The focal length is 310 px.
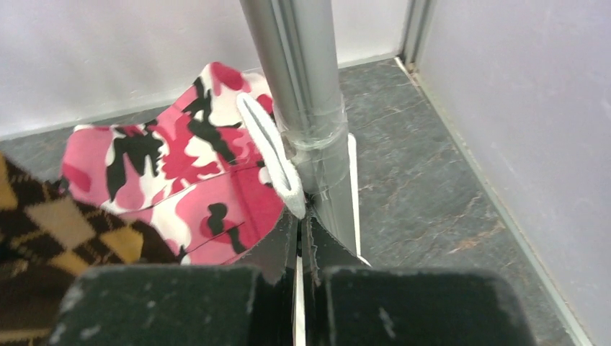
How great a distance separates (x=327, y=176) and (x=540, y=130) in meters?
0.312

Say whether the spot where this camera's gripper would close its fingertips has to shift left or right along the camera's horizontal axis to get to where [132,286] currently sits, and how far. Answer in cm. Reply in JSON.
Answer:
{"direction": "left", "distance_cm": 1.6}

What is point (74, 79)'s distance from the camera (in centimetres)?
46.2

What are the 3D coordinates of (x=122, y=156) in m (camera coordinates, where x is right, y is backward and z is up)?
(-0.229, -0.391, 0.023)

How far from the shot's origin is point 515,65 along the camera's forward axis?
0.333 metres

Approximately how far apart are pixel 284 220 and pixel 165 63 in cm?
44.9

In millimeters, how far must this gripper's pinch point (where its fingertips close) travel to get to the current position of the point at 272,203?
193

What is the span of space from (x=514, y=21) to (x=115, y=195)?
0.479 meters

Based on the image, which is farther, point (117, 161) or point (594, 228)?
point (117, 161)

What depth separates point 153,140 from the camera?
1.361 feet

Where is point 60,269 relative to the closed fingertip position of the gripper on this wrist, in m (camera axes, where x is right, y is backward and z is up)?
(-0.154, -0.047, -0.044)

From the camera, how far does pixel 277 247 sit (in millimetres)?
90

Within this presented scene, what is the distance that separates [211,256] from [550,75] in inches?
14.85

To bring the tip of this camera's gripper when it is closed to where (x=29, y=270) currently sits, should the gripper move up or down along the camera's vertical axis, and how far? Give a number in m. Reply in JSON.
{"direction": "down", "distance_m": 0.039}

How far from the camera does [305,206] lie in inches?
4.88

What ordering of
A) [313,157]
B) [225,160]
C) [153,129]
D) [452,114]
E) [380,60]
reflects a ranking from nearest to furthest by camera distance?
[313,157] → [225,160] → [153,129] → [452,114] → [380,60]

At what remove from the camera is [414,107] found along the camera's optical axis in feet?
1.480

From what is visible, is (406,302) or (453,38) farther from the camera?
(453,38)

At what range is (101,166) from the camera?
0.376 m

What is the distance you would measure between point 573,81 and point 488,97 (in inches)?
4.54

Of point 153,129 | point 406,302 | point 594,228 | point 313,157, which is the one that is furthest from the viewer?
point 153,129

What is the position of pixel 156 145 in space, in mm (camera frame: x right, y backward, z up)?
(-195, -411, 37)

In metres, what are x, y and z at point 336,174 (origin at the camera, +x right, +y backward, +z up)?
(0.013, -0.124, 0.000)

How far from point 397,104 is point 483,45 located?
0.127m

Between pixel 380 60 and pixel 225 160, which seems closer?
pixel 225 160

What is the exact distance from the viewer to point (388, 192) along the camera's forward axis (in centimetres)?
38.0

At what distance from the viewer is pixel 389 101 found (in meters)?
0.462
